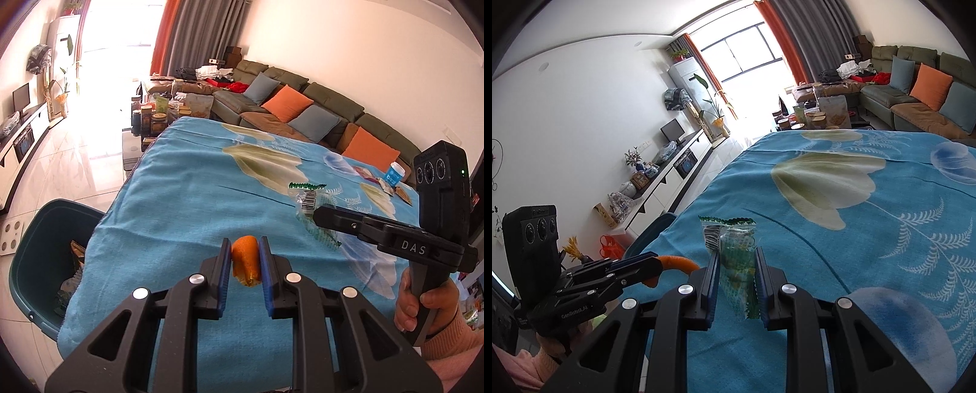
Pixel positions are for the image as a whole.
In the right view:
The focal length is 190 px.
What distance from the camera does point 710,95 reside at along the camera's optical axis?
9.271 ft

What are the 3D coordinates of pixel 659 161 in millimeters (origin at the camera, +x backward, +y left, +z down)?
(-2145, 960, -604)

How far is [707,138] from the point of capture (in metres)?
2.847

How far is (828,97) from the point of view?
0.767 m

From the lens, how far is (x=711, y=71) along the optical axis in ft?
8.992

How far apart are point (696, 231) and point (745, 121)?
3.663 m

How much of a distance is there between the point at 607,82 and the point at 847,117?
2645 mm

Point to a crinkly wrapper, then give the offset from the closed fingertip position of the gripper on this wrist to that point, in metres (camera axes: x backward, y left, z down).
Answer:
[734,251], offset (0.011, 0.002, -0.009)

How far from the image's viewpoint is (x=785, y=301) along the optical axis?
74 millimetres

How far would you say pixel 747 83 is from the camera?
326.6 centimetres

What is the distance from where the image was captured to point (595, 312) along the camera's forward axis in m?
0.096

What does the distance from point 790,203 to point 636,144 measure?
233.2 centimetres

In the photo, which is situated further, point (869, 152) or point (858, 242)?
point (869, 152)

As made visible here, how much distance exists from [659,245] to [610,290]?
0.140 meters

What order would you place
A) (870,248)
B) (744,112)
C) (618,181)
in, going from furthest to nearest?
(744,112)
(618,181)
(870,248)

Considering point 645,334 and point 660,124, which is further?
point 660,124

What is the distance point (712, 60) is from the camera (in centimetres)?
289.2

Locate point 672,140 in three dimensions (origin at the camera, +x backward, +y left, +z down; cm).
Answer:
(-245.4, 91.4, -100.8)
